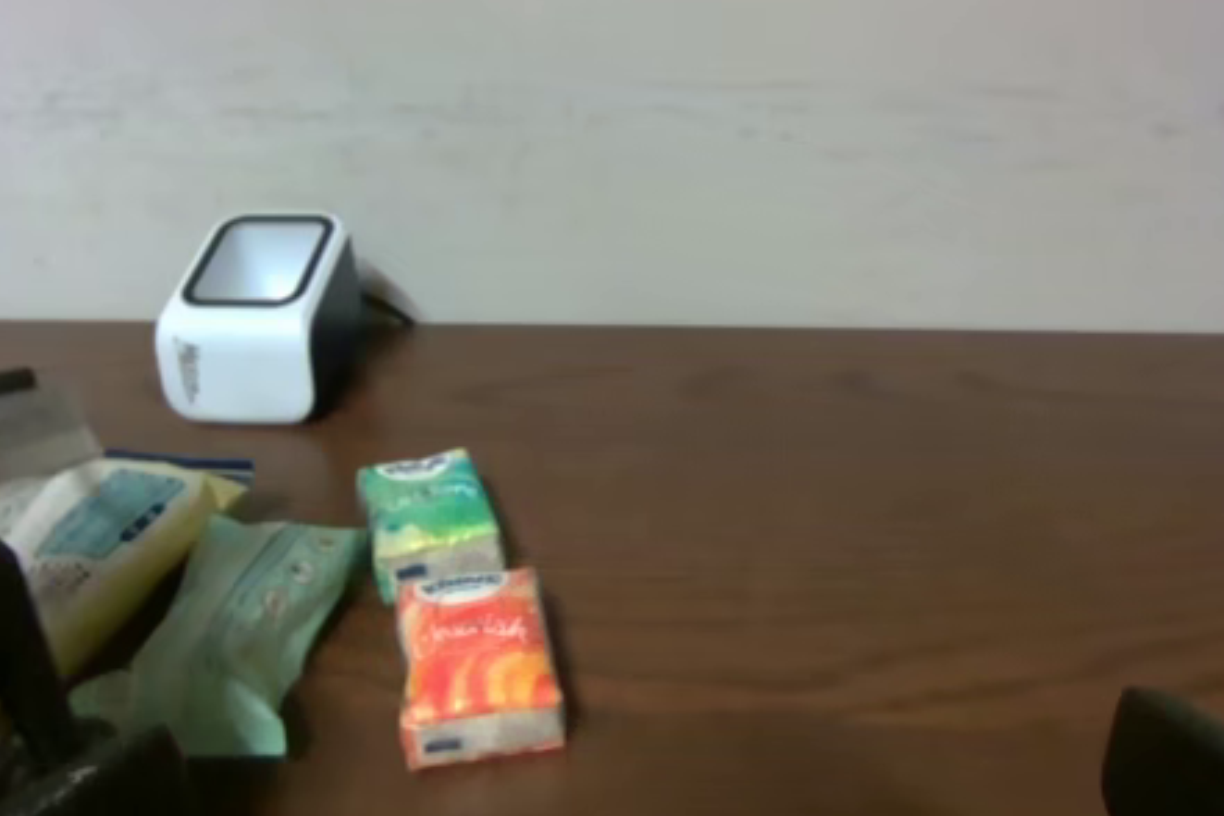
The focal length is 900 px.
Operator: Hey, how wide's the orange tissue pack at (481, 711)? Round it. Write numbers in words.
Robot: five centimetres
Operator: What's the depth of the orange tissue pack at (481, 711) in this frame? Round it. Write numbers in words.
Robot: twenty-nine centimetres
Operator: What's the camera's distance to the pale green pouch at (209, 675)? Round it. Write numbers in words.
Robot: twenty-nine centimetres
